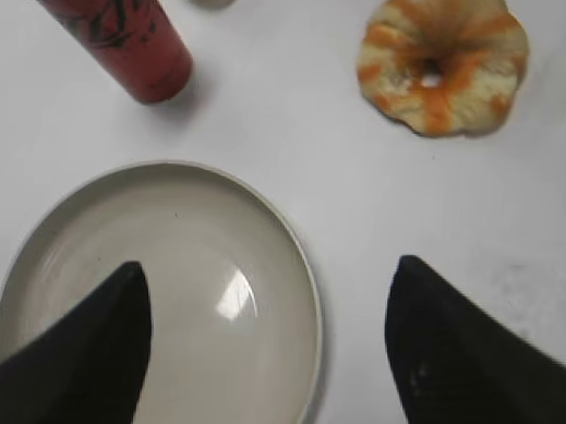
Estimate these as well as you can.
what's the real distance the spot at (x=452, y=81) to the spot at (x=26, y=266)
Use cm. 29.5
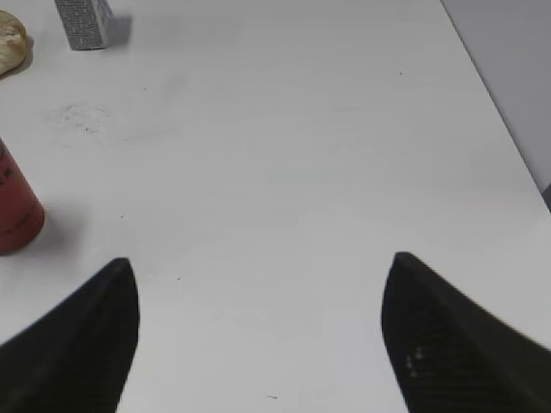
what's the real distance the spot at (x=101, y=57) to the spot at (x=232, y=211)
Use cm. 25.1
